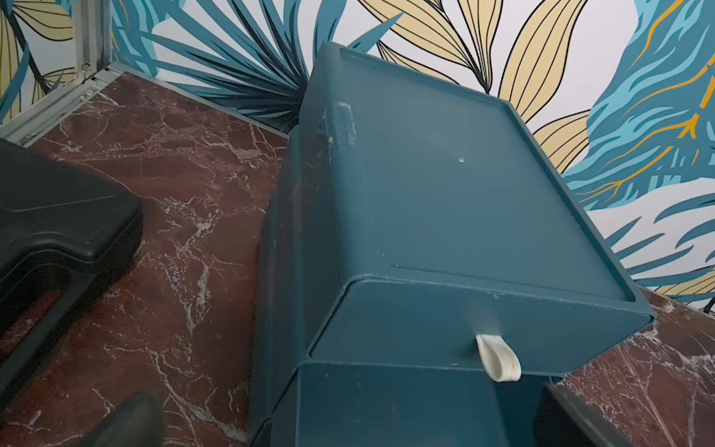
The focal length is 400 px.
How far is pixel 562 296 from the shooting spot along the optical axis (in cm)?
20.8

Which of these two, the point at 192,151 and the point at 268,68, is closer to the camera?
the point at 192,151

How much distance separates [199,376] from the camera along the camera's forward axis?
0.335 metres

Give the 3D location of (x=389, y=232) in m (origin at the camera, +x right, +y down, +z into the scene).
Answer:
(0.015, 0.003, 0.190)

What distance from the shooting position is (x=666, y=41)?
476 millimetres

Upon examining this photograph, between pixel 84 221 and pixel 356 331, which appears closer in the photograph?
pixel 356 331

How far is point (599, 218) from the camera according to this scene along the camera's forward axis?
0.654 m

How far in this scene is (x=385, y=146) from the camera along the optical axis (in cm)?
23.8

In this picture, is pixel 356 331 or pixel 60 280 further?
pixel 60 280

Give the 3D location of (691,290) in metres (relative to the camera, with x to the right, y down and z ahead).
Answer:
(0.594, 0.108, 0.731)

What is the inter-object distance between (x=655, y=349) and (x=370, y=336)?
594mm

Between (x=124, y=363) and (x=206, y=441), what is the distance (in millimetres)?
86

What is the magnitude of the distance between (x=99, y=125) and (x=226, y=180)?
15.8 centimetres

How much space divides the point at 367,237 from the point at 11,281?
0.264 m

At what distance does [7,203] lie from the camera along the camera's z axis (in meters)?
0.289

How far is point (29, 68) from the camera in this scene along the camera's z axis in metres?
0.464

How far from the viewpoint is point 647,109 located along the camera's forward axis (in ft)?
1.748

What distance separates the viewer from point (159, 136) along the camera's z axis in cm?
48.0

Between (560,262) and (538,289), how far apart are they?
42 millimetres

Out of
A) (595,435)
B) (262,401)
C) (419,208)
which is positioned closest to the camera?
(595,435)

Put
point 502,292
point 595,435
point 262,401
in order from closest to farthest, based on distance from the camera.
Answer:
point 595,435
point 502,292
point 262,401

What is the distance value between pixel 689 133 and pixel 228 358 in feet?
2.118

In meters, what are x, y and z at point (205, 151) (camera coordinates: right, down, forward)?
(-0.194, -0.087, 0.493)
